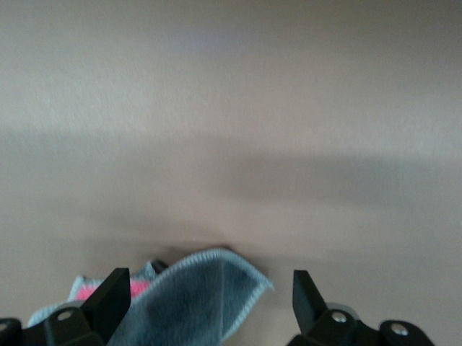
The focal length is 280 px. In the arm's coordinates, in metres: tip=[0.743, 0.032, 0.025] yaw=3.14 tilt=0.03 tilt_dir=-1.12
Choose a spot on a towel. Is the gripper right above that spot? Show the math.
Towel: pixel (195, 303)
Where the gripper would land: (216, 262)
Gap right in the picture ≈ -0.013 m
Gap up in the picture ≈ -0.024 m
Picture right, in the arm's axes = (cos(yaw), sin(yaw)) = (cos(3.14), sin(3.14)) = (-1.000, 0.002)
Picture up, in the arm's axes = (-sin(yaw), cos(yaw)) = (-0.002, -1.000)
Move = gap right × picture right + gap up × picture up = -0.013 × (-1.000, 0.002) + (-0.024) × (-0.002, -1.000) = (0.013, 0.024) m
Target = tip + move = (0.743, 0.032) + (0.013, 0.024) = (0.756, 0.056) m
Length of the move = √(0.013² + 0.024²) = 0.027 m
Lined up (within 0.02 m)? 0.027 ≥ 0.02, so no
